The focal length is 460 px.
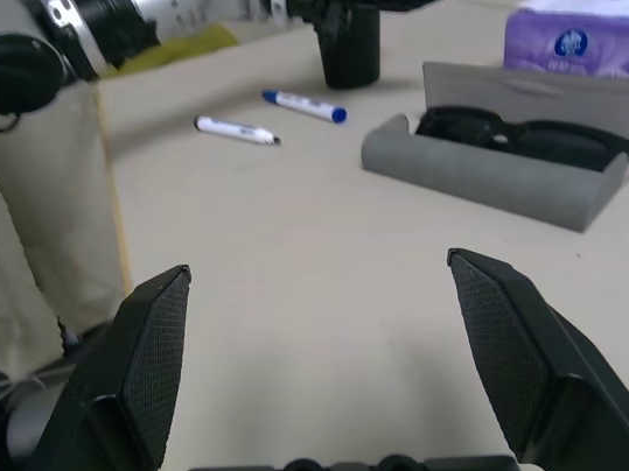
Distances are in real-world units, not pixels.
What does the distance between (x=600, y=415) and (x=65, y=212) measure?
1.186 metres

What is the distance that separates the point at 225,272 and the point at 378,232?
0.098 m

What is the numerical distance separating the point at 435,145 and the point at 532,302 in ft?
0.755

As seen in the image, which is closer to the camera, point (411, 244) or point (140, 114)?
point (411, 244)

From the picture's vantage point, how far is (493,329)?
10.4cm

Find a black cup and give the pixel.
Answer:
[349,50]

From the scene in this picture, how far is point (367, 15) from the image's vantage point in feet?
1.531

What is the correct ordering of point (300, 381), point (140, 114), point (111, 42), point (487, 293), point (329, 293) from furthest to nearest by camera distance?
point (140, 114)
point (111, 42)
point (329, 293)
point (300, 381)
point (487, 293)

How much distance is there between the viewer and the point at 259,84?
0.571 meters

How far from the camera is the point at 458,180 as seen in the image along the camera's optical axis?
298 mm

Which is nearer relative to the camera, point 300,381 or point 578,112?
point 300,381

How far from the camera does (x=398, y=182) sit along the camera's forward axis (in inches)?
13.12

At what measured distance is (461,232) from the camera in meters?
0.277

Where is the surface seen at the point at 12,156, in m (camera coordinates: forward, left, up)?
(0.947, 0.648, 0.169)

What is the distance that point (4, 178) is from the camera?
3.143ft

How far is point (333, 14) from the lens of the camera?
39.7cm

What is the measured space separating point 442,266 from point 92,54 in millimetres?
315

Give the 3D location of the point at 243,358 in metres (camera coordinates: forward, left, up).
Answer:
(0.222, 0.035, -0.060)
